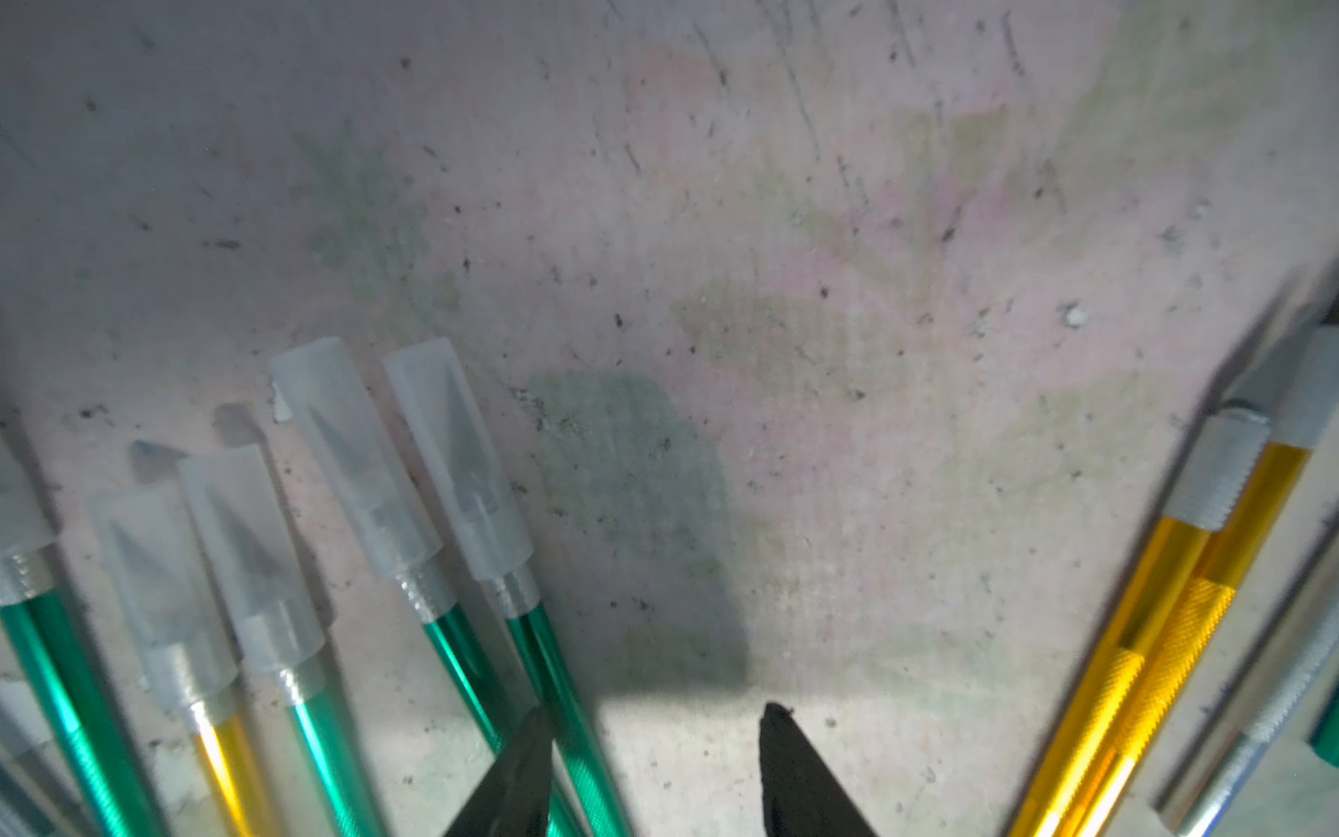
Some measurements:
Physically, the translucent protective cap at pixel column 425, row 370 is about 41 millimetres in length.
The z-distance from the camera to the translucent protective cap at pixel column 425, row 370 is 79 millimetres.
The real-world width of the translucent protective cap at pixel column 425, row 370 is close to 13 millimetres.
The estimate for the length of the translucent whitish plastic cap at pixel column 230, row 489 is 40 millimetres.
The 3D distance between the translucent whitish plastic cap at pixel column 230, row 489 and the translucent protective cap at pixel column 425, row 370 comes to 44 millimetres.
